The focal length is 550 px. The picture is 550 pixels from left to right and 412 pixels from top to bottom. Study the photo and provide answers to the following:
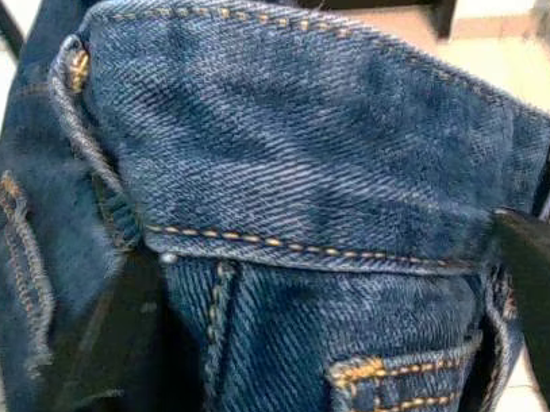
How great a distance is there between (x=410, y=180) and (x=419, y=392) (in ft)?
0.121

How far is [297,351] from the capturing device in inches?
3.48

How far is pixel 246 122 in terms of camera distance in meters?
0.086

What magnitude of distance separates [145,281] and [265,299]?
0.73 inches

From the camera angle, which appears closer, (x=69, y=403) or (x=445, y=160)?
(x=69, y=403)

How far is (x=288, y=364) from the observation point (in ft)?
0.291

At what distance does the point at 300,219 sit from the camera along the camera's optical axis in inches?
3.42

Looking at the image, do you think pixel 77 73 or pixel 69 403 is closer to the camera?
pixel 69 403

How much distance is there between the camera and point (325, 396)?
0.088m

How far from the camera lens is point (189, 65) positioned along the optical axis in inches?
3.30

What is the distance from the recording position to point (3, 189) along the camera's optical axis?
16.2 centimetres

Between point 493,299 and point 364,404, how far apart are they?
0.044 meters

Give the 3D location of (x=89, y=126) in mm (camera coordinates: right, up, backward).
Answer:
(-33, 15, -99)

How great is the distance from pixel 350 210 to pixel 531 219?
38mm

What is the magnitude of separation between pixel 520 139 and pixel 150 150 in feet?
0.271

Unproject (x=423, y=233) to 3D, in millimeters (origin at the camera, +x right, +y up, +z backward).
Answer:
(27, -5, -100)

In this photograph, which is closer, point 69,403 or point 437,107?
point 69,403

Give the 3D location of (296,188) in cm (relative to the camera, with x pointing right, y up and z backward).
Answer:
(0.3, 0.3, -8.7)

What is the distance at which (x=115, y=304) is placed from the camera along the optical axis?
3.21 inches

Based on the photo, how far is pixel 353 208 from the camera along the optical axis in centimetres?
9.0

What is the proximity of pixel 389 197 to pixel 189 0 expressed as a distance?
4.7cm
